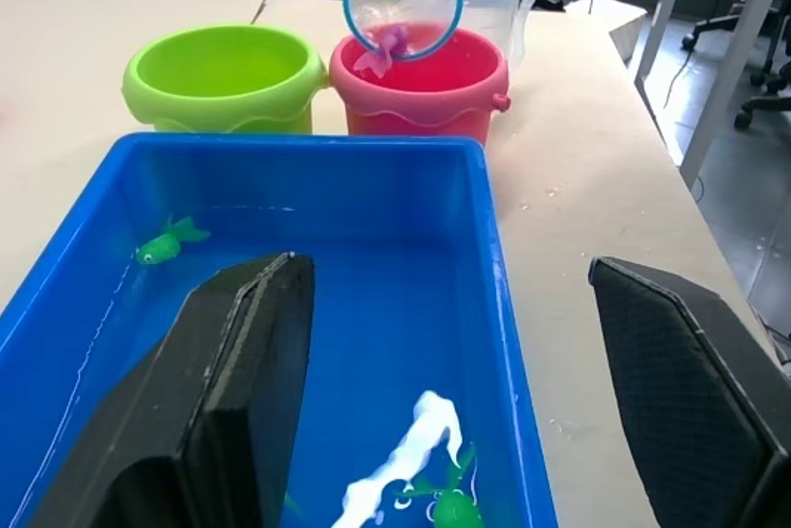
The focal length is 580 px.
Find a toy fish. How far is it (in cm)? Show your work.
Position in the image: (393, 43)
Opposite edges: (370, 67), (406, 29)
Apparent span = sqrt((406 - 370)**2 + (67 - 29)**2) = 52 px
Actual span ~ 3.4 cm
Depth = focal length * actual span / apparent span = 580 * 3.4 / 52 = 37.9 cm
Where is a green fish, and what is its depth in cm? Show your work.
Position in the image: (162, 248)
Opposite edges: (136, 258), (193, 226)
Apparent span = sqrt((193 - 136)**2 + (258 - 226)**2) = 65 px
Actual span ~ 3.7 cm
Depth = focal length * actual span / apparent span = 580 * 3.7 / 65 = 33.0 cm
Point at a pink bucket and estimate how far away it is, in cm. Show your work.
Position in the image: (431, 103)
Opposite edges: (330, 76), (507, 88)
Apparent span = sqrt((507 - 330)**2 + (88 - 76)**2) = 177 px
Actual span ~ 10.9 cm
Depth = focal length * actual span / apparent span = 580 * 10.9 / 177 = 35.7 cm
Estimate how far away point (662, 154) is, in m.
0.48
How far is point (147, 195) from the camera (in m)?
0.32
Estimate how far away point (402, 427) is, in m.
0.25
